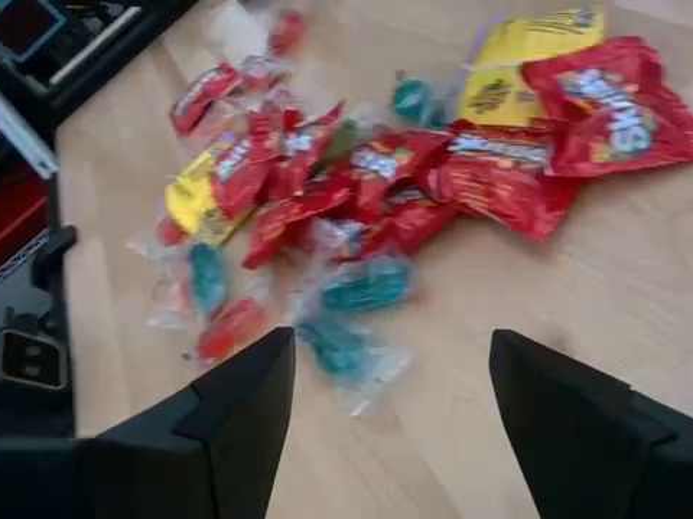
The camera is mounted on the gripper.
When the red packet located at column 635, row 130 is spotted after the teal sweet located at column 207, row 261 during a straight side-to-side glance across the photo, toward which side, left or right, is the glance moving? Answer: right
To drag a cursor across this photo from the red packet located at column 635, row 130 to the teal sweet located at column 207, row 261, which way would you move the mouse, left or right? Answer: left
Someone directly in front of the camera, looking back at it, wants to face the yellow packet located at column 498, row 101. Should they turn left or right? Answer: left
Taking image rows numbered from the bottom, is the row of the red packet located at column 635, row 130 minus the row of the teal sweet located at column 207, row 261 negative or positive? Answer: positive
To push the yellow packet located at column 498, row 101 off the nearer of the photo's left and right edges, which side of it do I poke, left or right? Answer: left
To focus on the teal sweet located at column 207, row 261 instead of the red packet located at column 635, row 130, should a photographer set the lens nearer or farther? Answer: farther
